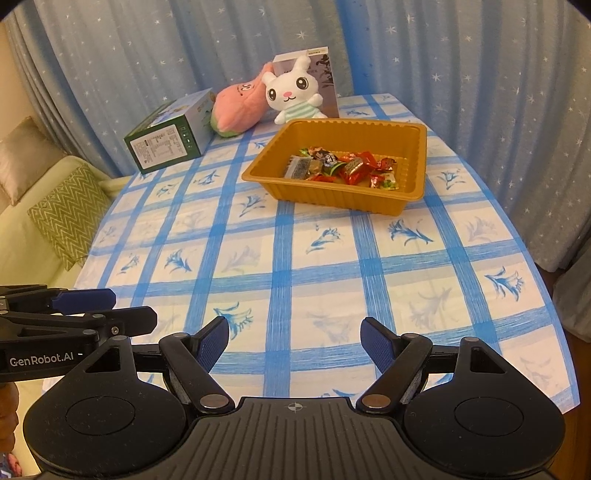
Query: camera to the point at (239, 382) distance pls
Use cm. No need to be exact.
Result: 28
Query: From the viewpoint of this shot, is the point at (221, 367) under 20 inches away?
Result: yes
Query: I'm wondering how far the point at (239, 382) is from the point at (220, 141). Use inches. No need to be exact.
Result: 25
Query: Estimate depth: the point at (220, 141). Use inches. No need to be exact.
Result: 27
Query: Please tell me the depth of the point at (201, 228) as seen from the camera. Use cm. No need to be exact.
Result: 47
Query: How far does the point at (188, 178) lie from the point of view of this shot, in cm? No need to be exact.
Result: 59
